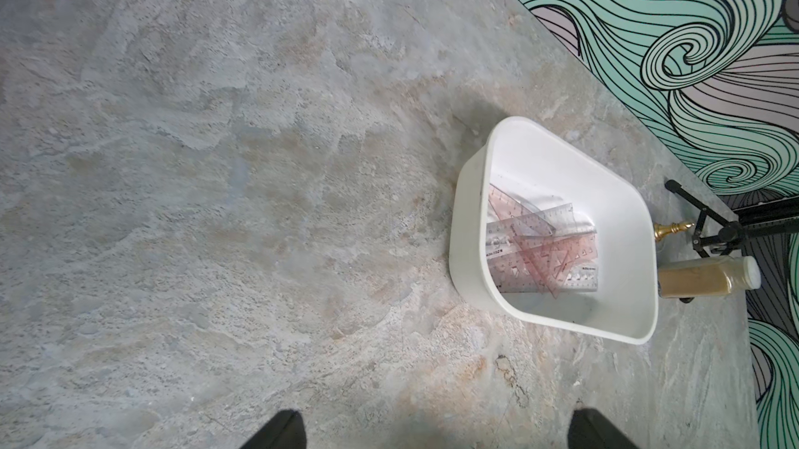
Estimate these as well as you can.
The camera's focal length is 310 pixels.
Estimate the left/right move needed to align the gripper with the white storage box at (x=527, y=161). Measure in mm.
Right 94 mm
